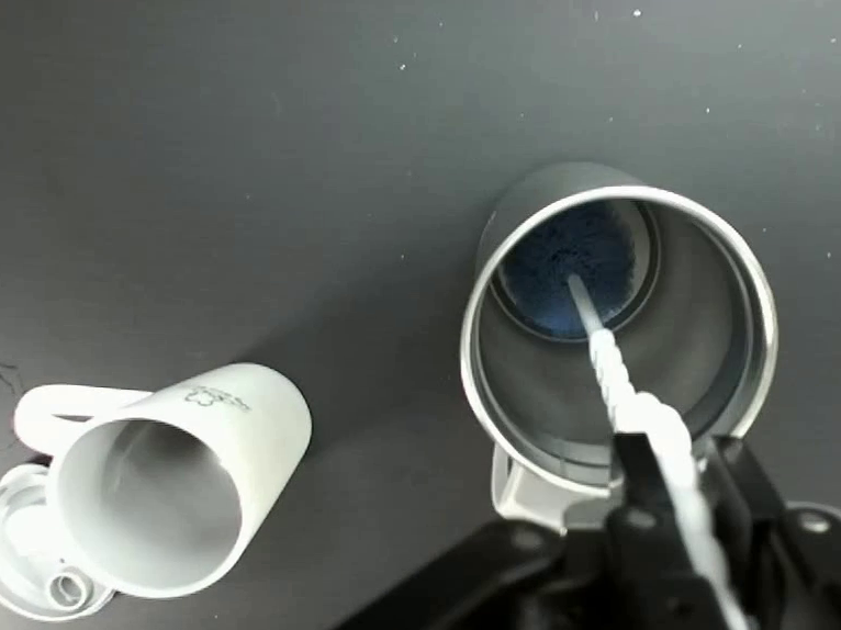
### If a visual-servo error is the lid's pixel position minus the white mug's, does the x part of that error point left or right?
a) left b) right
a

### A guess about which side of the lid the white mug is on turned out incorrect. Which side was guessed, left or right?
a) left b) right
a

